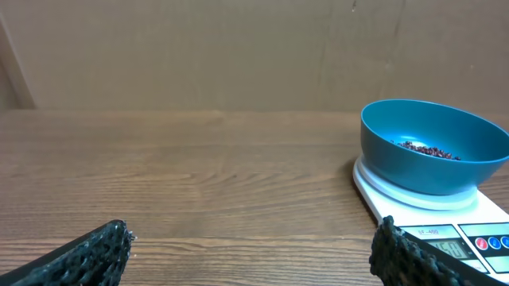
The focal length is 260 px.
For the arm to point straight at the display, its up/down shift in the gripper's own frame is 0.143m down.
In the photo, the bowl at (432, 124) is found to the right of the gripper.
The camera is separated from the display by 0.270m.
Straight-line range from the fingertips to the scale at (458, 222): 0.311m.
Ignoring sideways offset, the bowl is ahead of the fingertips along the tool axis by 0.291m.
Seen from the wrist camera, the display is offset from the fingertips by 0.206m to the right.
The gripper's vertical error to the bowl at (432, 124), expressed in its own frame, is 0.072m down.
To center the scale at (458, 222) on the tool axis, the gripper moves 0.233m to the right and 0.137m down.
